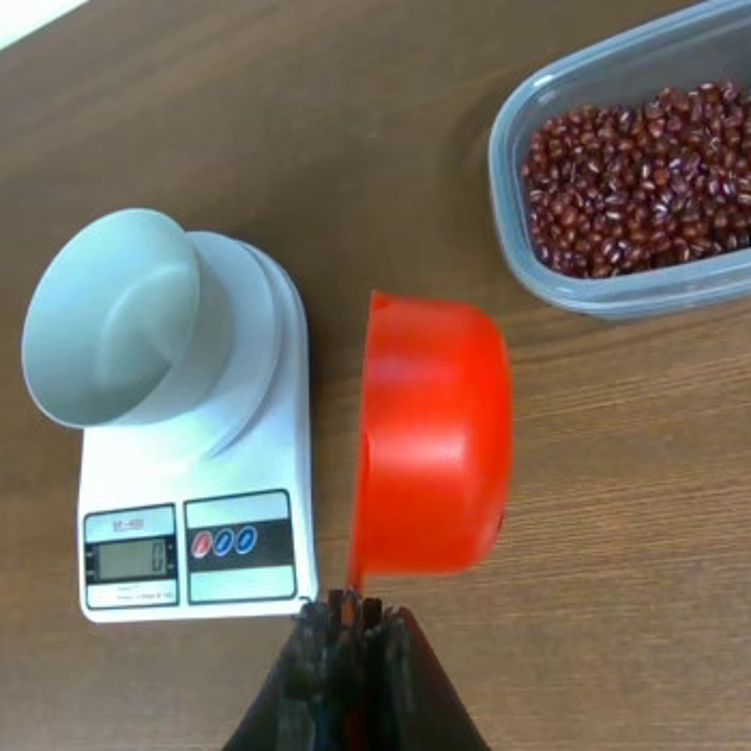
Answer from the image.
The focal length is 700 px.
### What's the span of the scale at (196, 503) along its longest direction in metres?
0.216 metres

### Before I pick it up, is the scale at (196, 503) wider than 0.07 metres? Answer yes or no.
yes

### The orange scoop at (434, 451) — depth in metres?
0.094 metres

